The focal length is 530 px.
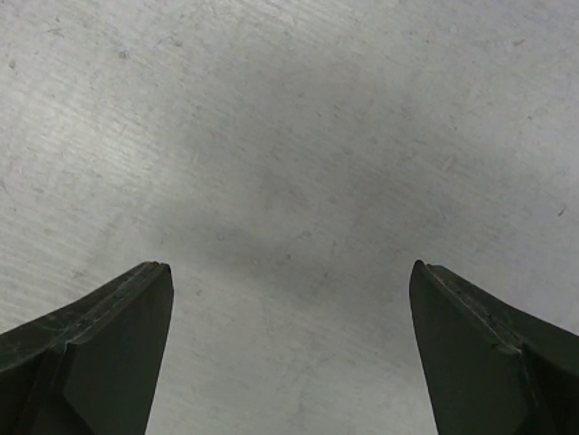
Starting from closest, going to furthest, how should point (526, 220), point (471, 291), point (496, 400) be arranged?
point (496, 400) < point (471, 291) < point (526, 220)

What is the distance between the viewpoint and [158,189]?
20.4 cm

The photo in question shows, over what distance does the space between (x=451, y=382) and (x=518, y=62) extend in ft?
0.441

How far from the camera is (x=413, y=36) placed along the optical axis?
0.625 feet

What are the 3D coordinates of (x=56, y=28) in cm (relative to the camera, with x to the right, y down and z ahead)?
(-8.2, -6.7, 18.3)

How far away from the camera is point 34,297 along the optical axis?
0.215 meters

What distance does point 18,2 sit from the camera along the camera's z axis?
18.0 cm

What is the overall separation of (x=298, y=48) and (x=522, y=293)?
5.50 inches

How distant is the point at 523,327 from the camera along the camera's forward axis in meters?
0.092

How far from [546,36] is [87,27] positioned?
0.168 metres

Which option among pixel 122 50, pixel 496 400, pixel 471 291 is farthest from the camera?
pixel 122 50

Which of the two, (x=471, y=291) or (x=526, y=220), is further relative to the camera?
(x=526, y=220)

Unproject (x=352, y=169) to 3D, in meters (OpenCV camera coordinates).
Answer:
(0.025, -0.019, 0.205)

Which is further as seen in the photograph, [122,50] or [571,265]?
[571,265]

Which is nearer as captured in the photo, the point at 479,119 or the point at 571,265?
the point at 479,119

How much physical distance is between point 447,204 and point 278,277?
7.4 centimetres

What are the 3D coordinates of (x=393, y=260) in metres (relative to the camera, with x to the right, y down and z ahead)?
(0.043, 0.018, 0.218)

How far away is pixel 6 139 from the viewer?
0.195 m

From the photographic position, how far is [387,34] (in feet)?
0.623

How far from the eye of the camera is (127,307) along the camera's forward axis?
11.2 centimetres

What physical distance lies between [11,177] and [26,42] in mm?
51

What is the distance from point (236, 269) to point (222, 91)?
0.071 meters

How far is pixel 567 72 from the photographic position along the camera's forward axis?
198 mm
